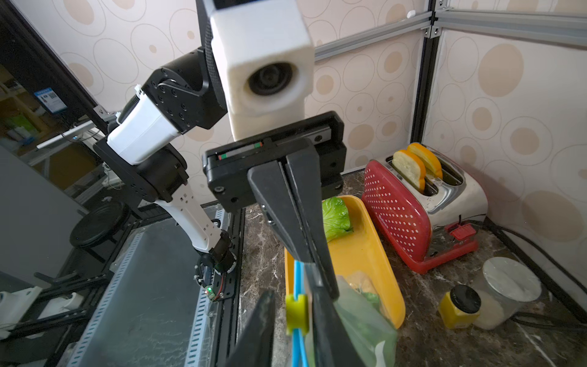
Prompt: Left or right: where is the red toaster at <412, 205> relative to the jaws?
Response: Right

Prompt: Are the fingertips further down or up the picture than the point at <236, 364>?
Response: Up

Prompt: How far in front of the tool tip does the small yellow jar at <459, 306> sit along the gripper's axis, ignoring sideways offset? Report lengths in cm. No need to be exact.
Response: 18 cm

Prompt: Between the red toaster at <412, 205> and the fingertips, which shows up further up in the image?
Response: The red toaster at <412, 205>

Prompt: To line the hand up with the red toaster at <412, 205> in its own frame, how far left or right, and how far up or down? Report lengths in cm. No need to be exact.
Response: 25 cm right, 15 cm down

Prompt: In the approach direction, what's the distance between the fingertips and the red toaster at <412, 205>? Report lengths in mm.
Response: 309 mm

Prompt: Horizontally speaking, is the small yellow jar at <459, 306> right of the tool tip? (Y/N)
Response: Y

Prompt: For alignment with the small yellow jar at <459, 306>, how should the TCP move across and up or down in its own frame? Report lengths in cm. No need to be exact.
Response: 30 cm right, 27 cm down

